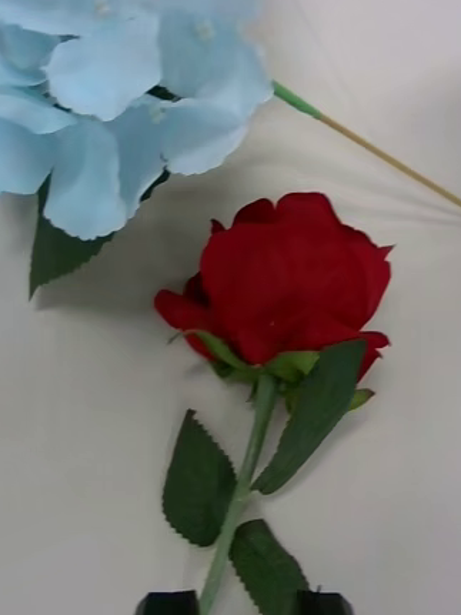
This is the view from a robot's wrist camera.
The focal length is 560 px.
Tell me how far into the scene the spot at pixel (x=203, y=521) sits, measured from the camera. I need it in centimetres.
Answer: 21.8 cm
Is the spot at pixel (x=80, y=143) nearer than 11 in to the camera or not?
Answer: yes
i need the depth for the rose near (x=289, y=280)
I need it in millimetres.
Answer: 194 mm
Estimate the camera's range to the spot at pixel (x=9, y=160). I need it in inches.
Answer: 6.8 in
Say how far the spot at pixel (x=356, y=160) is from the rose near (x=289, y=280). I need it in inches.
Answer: 5.1 in
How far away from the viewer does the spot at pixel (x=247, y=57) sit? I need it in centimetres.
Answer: 14.5 cm
